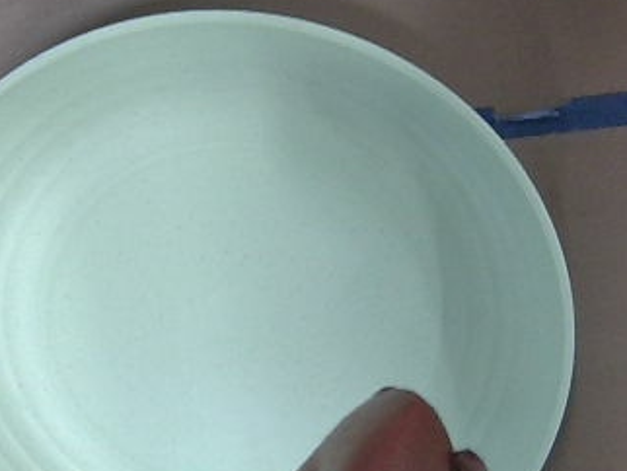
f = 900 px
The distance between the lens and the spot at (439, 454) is 6 inches.
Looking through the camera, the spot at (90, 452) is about 11 inches away.
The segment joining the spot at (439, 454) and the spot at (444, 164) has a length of 5 inches.
